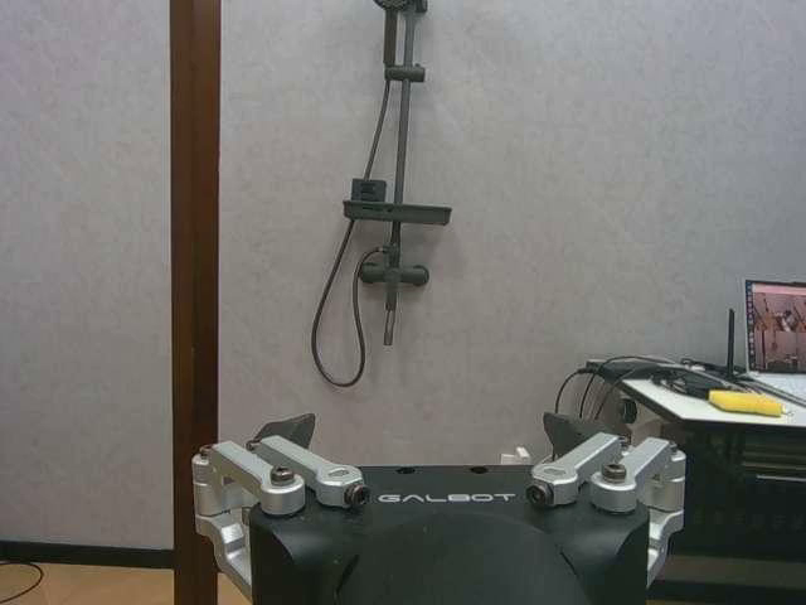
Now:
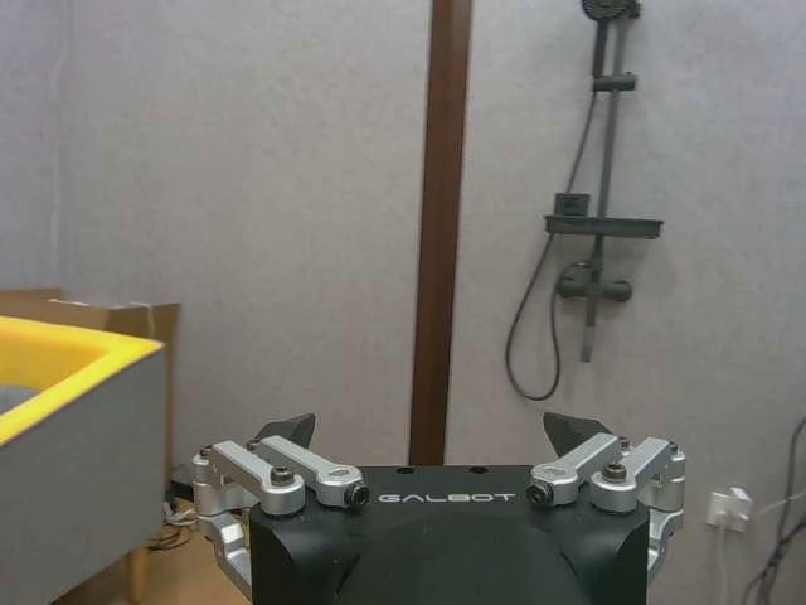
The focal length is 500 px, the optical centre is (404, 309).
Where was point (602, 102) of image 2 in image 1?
[395, 91]
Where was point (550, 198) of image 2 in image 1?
[348, 183]
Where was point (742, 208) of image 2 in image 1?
[517, 199]
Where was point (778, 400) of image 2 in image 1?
[549, 368]
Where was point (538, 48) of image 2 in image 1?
[332, 30]
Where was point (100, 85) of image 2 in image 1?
out of view
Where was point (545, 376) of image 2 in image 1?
[352, 362]
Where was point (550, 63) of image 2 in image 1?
[345, 47]
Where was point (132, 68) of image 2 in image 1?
out of view
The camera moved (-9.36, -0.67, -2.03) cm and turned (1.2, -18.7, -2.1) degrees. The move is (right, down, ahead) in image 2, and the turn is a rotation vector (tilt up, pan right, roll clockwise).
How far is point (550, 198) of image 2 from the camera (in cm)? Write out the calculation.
In image 1: (348, 183)
Lens distortion: small
Without the rotation = (348, 183) rotated by (-1.2, 18.7, 2.1) degrees = (518, 193)
Parallax in x = 518 − 550 = -32 px
Pixels from centre = 518 − 404 = 114 px
Depth = (focal length × move right − pixels from centre × move ahead) / parallax = (500 × (-9.36) − 114 × (-2.03)) / (-32) = (-4680 − (-231.42)) / (-32) = -4448.58 / (-32) = 139.0 cm
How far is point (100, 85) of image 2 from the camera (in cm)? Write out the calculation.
In image 1: out of view, so can't triangulate
Estimated depth ≈ 191.6 cm
